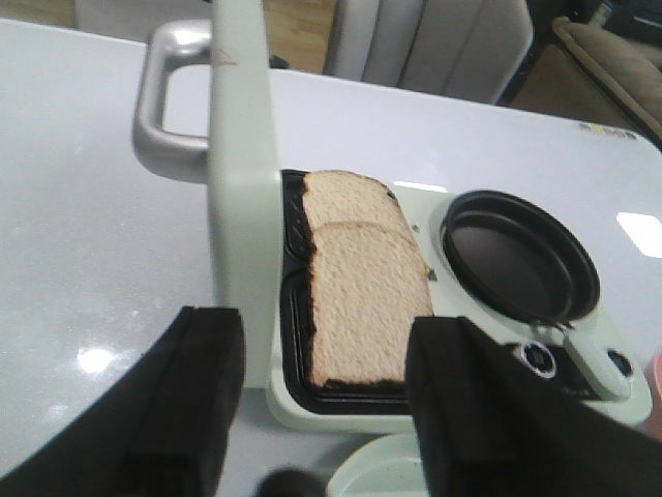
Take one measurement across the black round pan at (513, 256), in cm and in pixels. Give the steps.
Physical size ≈ 16.3 cm
Edges: (447, 211), (592, 308)
Apparent size = sqrt((592 - 447)^2 + (308 - 211)^2) = 174 px
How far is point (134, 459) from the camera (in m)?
0.069
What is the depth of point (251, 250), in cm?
21.9
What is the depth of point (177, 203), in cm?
52.4
